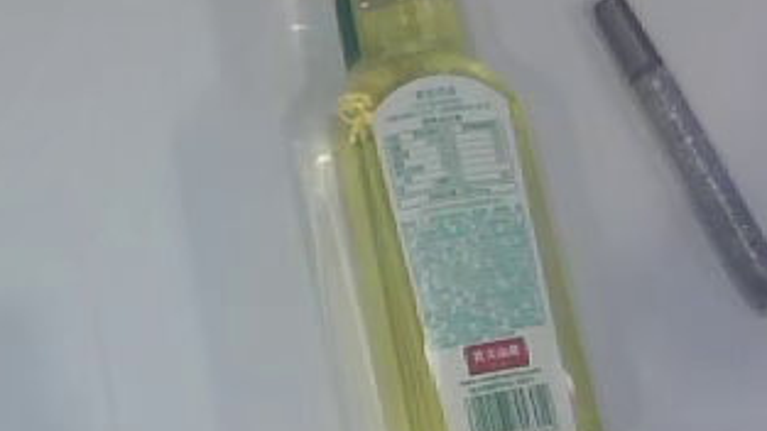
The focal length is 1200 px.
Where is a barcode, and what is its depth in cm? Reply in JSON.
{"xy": [515, 410], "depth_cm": 34.5}
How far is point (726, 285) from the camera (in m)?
0.431
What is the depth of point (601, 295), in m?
0.424
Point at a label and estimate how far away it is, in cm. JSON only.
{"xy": [444, 128], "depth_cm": 36.7}
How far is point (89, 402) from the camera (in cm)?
39.2
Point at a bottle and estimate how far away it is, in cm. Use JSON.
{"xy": [466, 312], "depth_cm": 35.2}
